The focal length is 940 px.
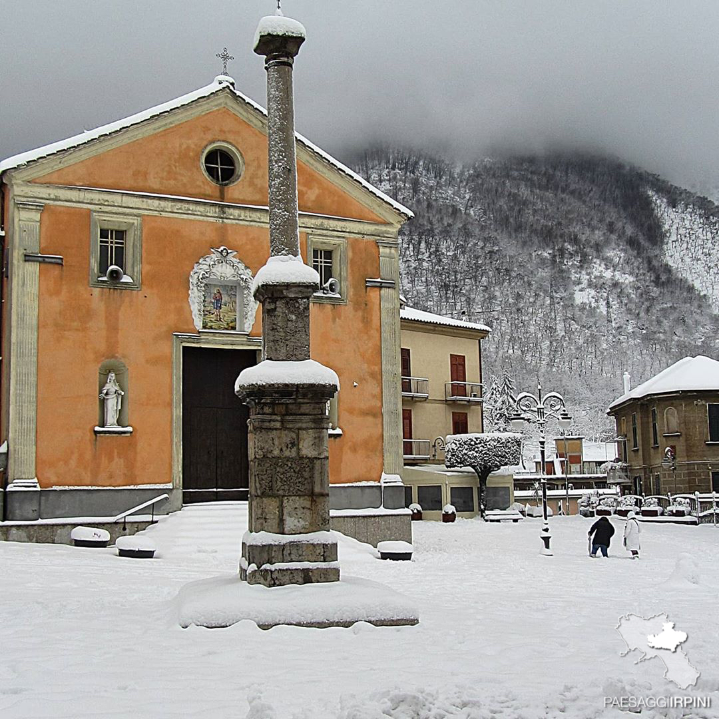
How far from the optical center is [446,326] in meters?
41.1

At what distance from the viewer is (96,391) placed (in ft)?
66.0

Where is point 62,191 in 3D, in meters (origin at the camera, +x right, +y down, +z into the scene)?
(-6.44, -3.64, 20.27)

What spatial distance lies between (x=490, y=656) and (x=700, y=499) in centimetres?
3096

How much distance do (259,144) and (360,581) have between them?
1429cm

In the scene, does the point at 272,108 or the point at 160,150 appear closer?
the point at 272,108

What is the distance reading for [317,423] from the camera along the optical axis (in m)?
10.2

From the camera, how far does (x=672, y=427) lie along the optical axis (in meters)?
42.4

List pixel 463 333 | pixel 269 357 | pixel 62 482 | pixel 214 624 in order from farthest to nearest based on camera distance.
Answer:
pixel 463 333 → pixel 62 482 → pixel 269 357 → pixel 214 624

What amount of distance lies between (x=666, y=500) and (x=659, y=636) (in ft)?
104

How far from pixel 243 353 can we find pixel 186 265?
249 centimetres

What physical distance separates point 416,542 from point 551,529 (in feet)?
29.8

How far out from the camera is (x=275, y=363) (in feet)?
33.7

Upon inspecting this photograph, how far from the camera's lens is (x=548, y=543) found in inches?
834

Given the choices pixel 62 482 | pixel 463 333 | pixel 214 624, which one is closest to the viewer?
pixel 214 624

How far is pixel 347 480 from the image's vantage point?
22078mm

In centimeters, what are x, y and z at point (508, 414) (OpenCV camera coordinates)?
(526, 193, 3294)

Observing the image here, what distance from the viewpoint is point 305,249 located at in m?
22.5

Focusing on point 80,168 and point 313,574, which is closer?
point 313,574

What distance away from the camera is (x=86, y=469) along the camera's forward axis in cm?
1983

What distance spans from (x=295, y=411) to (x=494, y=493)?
92.6ft

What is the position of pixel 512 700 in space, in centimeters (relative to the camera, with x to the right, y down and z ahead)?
(106, 236, 648)

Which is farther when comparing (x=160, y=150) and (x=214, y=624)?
(x=160, y=150)
